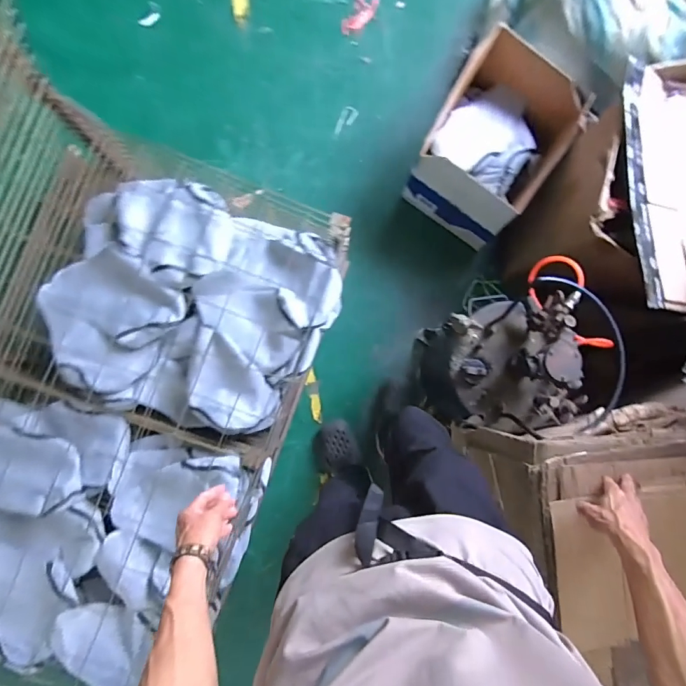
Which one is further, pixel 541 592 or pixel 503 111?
pixel 503 111

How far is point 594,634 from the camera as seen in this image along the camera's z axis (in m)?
0.571

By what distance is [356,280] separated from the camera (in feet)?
5.070

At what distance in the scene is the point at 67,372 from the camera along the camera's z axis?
0.997 metres

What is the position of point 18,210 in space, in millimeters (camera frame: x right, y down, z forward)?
(-683, -275, 1021)

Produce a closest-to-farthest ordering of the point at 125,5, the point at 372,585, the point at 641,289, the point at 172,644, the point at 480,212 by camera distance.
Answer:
the point at 372,585
the point at 172,644
the point at 641,289
the point at 480,212
the point at 125,5

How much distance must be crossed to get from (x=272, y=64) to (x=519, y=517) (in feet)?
5.481

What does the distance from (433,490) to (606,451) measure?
346 millimetres

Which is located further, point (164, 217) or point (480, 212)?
point (480, 212)

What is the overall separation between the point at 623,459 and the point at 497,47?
49.18 inches

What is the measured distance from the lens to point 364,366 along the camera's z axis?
1.485m

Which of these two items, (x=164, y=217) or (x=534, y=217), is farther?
(x=534, y=217)

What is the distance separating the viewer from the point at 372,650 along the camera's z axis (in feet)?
1.125

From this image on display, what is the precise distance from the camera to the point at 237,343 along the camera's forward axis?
1.003 meters

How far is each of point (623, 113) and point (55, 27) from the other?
1.653 metres

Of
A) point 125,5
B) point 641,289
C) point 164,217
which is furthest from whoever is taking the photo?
point 125,5

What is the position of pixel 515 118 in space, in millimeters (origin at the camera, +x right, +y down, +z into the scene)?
(579, -731, 1370)

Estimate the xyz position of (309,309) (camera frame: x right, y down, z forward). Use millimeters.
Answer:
(-68, -72, 993)

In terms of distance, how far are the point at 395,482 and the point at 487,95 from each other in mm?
1332

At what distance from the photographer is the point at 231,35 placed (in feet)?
5.210

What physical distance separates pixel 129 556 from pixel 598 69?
1.757m

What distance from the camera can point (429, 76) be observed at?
1.516 metres

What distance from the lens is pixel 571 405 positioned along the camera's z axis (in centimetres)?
97.5
